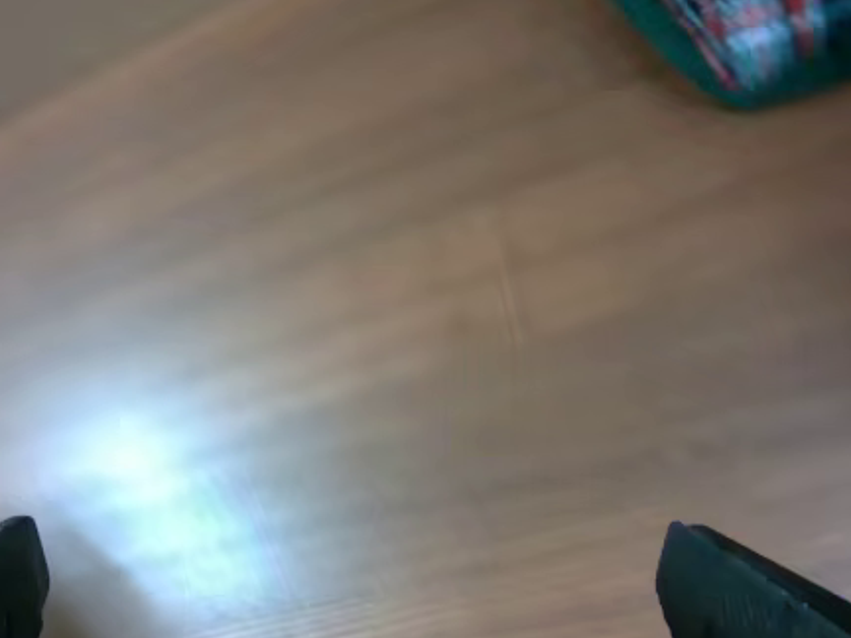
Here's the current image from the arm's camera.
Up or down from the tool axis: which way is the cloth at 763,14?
Move up.

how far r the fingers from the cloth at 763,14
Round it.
Around 37cm to the cloth at 763,14.

